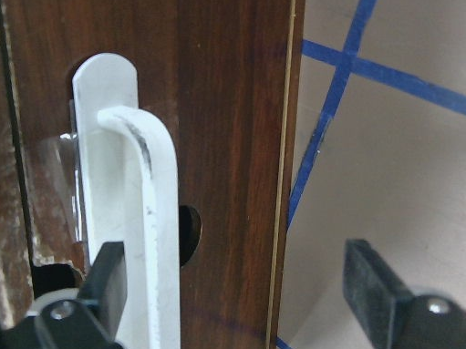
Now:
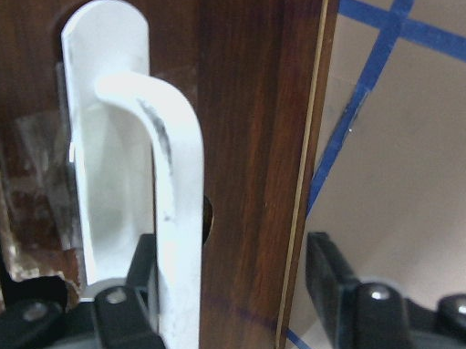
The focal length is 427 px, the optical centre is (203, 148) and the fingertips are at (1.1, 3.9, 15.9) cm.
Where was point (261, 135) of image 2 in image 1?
[240, 157]
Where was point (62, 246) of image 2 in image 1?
[72, 240]
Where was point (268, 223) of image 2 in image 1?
[252, 235]
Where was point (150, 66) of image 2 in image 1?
[138, 101]
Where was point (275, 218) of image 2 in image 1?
[258, 230]
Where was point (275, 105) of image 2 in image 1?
[252, 131]
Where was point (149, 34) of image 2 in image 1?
[137, 77]
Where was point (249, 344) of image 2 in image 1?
out of view
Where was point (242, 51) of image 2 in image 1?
[220, 88]
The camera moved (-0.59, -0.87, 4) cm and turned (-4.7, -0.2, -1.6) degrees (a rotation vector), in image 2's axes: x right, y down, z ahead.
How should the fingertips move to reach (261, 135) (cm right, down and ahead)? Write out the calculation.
In image 1: (240, 157)
Lens distortion: small
With the camera's turn undone = (240, 157) rotated by (4.7, 0.2, 1.6) degrees = (242, 123)
Disparity in x = 242 - 261 = -19 px
Pixels from centre = 242 - 203 = 39 px
Depth = (focal length × move right - pixels from centre × move ahead) / disparity = (427 × (-0.59) - 39 × 4) / (-19) = (-251.93 - 156) / (-19) = -407.93 / (-19) = 21.5 cm
Right of the camera = (x - centre x) × depth / focal length = (261 - 203) × 21.5 / 427 = 2.9 cm
Down from the camera = (y - centre y) × depth / focal length = (135 - 148) × 21.5 / 427 = -0.7 cm
From the fingertips = (right, down, depth) - fingertips = (2.9, -0.7, 21.5) - (1.1, 3.9, 15.9) = (1.8, -4.6, 5.6) cm
Between the fingers? no
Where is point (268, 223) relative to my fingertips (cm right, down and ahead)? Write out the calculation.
In image 1: (252, 235)
Lens distortion: small
With the camera's turn undone = (252, 235) rotated by (4.7, 0.2, 1.6) degrees = (251, 200)
Disparity in y = 200 - 223 = -23 px
Pixels from centre = 200 - 148 = 52 px
Depth = (focal length × move down - pixels from centre × move ahead) / disparity = (427 × (-0.87) - 52 × 4) / (-23) = (-371.49 - 208) / (-23) = -579.49 / (-23) = 25.2 cm
Right of the camera = (x - centre x) × depth / focal length = (268 - 203) × 25.2 / 427 = 3.8 cm
Down from the camera = (y - centre y) × depth / focal length = (223 - 148) × 25.2 / 427 = 4.4 cm
From the fingertips = (right, down, depth) - fingertips = (3.8, 4.4, 25.2) - (1.1, 3.9, 15.9) = (2.7, 0.5, 9.3) cm
Between the fingers? no
